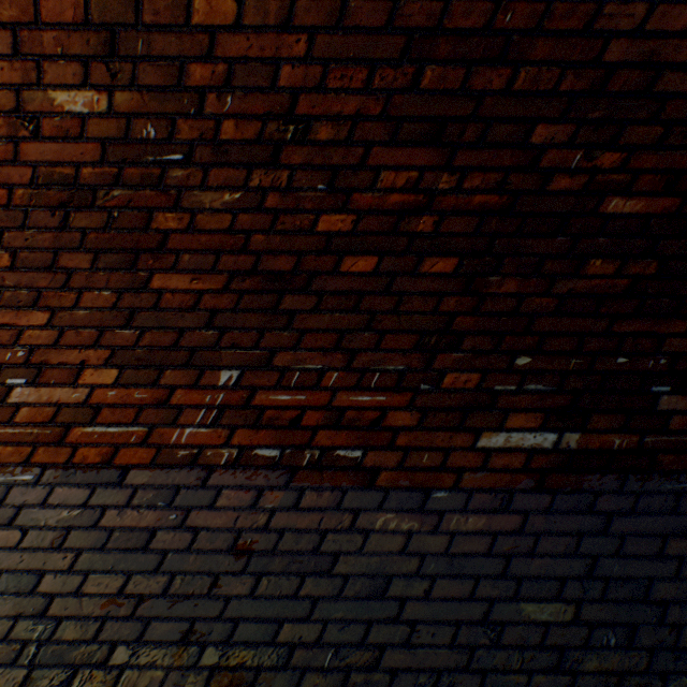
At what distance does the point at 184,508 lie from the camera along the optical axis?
1426mm

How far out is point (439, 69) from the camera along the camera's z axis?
1.26m

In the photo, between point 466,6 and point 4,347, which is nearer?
point 466,6

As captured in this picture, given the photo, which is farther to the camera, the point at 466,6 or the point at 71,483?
the point at 71,483

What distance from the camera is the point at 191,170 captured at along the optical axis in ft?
4.60

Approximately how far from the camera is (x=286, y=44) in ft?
4.03

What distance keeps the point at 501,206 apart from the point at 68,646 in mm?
2473

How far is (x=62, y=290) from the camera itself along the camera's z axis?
1.50m

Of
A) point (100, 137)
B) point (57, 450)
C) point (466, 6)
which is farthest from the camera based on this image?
point (57, 450)

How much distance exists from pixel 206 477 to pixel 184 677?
736 millimetres

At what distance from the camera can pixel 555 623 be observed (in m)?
1.36

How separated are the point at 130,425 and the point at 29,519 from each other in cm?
54

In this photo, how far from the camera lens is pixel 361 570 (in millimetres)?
1390

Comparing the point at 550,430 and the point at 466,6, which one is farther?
the point at 550,430

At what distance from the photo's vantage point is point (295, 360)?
1.50m

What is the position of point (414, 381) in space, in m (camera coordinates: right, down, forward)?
(0.31, 0.17, 1.49)

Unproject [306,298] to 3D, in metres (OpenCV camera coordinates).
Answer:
(-0.16, -0.19, 1.50)

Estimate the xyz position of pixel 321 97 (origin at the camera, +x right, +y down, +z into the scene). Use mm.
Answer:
(-83, -934, 1303)

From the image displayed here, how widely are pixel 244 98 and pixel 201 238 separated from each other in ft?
1.84

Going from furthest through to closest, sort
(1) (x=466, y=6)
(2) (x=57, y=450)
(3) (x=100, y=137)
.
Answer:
(2) (x=57, y=450)
(3) (x=100, y=137)
(1) (x=466, y=6)

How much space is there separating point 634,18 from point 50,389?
265 cm

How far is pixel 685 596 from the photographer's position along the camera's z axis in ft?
4.52

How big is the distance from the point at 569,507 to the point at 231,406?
4.87 ft
